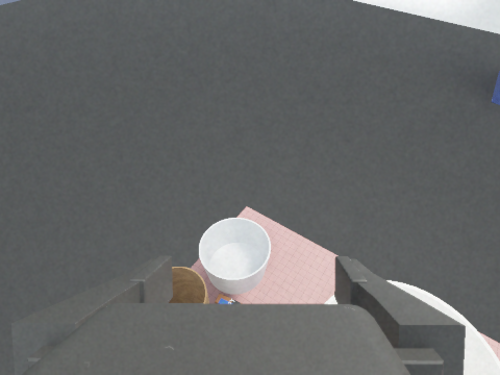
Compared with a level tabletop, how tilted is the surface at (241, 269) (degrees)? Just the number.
0
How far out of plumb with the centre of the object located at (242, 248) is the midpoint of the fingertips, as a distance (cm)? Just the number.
18
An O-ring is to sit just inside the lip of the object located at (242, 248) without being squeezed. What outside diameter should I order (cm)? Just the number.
10
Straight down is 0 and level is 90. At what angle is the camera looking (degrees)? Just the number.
43
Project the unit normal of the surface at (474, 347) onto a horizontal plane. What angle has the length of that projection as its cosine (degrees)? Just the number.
32
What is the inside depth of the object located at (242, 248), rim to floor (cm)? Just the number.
6
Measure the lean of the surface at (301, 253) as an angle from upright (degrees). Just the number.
90
